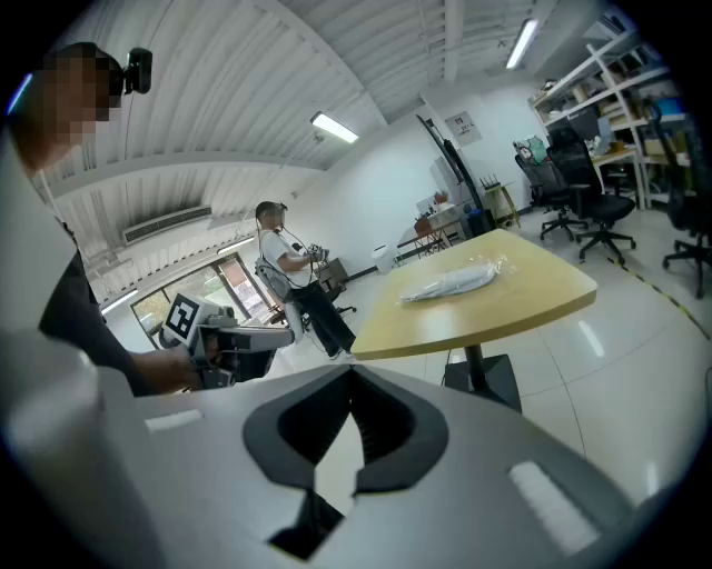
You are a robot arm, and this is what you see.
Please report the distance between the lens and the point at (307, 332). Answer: 284 centimeters.
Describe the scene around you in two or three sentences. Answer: I'm in a bright indoor workspace with white walls, a ribbed white ceiling and a shiny pale floor. In front of my gripper is a light wood-coloured table with a clear plastic-wrapped item on it, and there are black office chairs and cluttered shelves to the right. One person is close by on the left with a device on their head, and another stands further back wearing a white top and dark trousers.
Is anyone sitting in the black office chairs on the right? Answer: No, they're empty.
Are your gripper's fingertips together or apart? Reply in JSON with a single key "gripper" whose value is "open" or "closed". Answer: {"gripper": "closed"}
